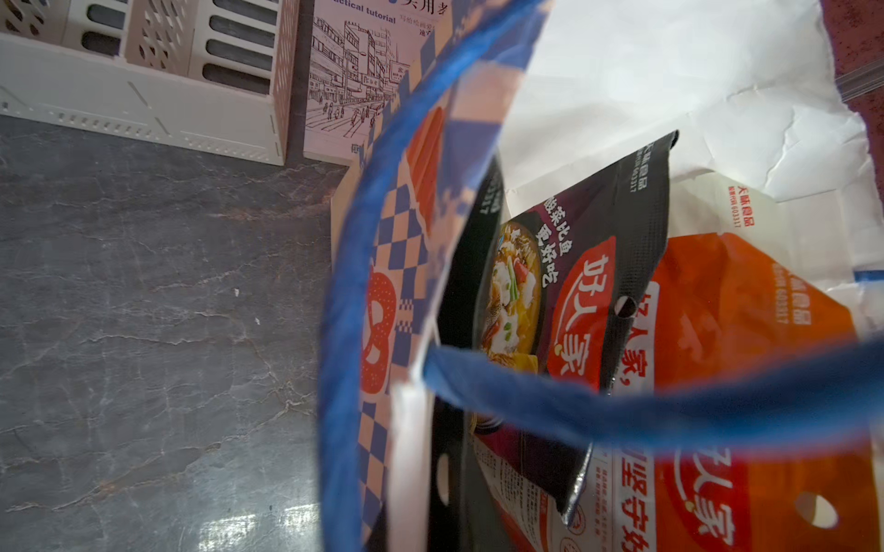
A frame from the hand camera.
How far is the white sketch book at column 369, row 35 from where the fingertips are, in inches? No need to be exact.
15 in in a straight line.
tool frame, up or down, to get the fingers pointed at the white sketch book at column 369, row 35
You'd move up.
